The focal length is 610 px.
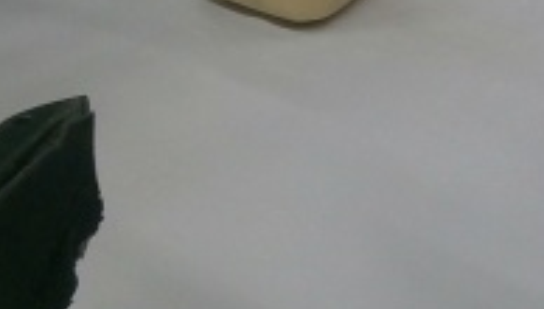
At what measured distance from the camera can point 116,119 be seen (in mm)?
250

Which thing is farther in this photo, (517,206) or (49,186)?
(517,206)

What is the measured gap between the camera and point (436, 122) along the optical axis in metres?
0.240

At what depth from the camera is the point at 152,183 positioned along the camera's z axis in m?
0.224

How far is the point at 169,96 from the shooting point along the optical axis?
260mm

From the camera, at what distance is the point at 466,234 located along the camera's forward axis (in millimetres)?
200

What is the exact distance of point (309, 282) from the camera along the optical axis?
19.1cm

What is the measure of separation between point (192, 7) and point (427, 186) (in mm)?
162

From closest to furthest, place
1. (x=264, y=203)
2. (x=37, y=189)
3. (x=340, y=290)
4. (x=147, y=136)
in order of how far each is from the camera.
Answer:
(x=37, y=189) → (x=340, y=290) → (x=264, y=203) → (x=147, y=136)

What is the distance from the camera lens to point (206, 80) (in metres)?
0.267

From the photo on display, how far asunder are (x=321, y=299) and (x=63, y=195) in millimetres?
118

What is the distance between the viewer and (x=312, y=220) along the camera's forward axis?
0.208 meters

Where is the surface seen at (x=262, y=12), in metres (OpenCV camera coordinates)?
(-0.005, -0.072, 0.304)

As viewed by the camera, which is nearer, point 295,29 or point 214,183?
point 214,183

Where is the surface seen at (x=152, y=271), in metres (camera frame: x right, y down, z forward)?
(-0.037, 0.036, 0.197)

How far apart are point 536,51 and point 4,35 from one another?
0.255 m

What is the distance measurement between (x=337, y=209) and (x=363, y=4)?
13.7cm

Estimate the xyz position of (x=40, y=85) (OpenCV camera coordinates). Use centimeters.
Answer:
(-10.1, -3.1, 26.9)

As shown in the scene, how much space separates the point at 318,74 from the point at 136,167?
8.8 cm

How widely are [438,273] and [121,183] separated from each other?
11.4cm

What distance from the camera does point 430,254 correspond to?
196mm

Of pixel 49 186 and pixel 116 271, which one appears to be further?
pixel 116 271

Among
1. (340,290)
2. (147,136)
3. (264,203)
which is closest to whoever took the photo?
(340,290)
